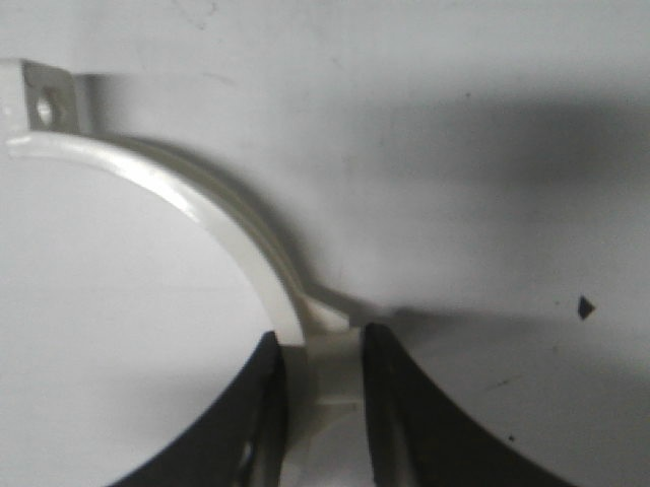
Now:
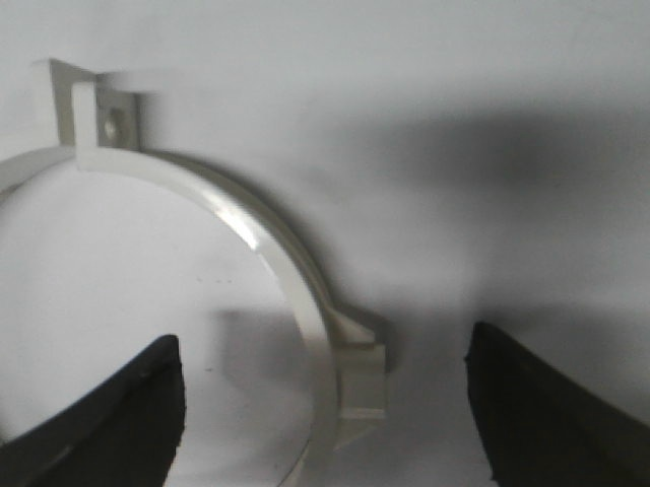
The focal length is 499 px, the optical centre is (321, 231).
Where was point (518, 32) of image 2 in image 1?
out of view
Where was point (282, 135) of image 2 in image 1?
out of view
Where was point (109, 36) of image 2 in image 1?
out of view
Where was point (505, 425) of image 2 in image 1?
on the gripper
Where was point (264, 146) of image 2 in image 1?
out of view
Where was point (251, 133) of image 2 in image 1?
out of view
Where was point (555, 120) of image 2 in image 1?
out of view
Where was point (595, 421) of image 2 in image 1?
on the gripper
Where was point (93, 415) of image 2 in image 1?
on the gripper
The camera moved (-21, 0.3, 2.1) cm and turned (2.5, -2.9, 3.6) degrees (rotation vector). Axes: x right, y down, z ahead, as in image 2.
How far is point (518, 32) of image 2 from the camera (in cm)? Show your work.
Same point in image 1: out of view, so can't triangulate
Estimated depth ≈ 12.6 cm
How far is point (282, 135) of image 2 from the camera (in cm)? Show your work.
Same point in image 1: out of view, so can't triangulate
Estimated depth ≈ 13.4 cm
